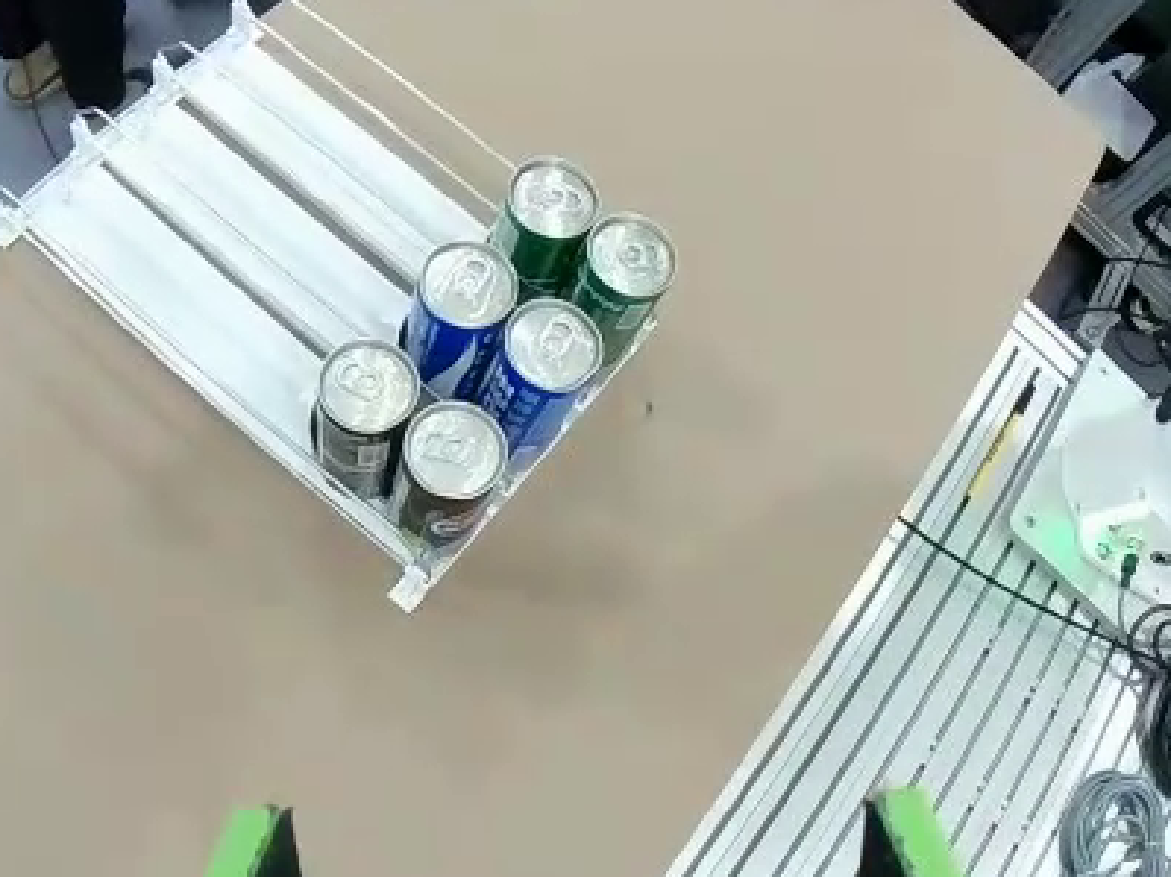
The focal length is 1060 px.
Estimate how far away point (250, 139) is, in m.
0.67
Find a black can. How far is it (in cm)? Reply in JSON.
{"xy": [450, 450], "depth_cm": 52.2}
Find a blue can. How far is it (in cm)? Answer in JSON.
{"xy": [456, 312], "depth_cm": 52.6}
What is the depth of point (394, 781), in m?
0.59
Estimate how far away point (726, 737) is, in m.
0.65
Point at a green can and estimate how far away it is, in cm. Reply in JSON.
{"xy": [626, 274], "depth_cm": 55.8}
